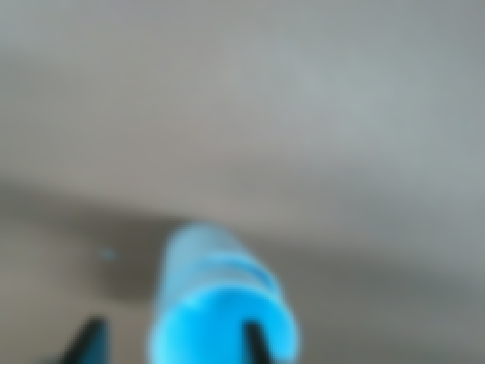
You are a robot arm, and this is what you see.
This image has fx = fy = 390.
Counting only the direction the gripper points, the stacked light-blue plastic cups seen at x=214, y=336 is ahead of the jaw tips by 6 centimeters.
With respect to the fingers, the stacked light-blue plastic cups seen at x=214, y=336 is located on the right.
